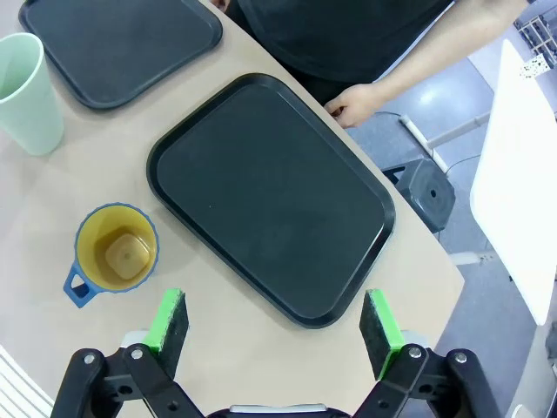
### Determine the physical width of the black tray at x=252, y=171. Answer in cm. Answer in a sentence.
The black tray at x=252, y=171 is roughly 34.5 centimetres across.

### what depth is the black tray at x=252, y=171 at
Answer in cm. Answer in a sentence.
The black tray at x=252, y=171 lies at roughly 43.4 centimetres from the camera.

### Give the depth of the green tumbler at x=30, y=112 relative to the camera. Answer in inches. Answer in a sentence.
The distance from the camera to the green tumbler at x=30, y=112 is 9.2 inches.

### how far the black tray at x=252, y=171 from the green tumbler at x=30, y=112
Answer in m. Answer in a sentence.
Measured in 3D, the distance from the black tray at x=252, y=171 to the green tumbler at x=30, y=112 is 0.297 metres.

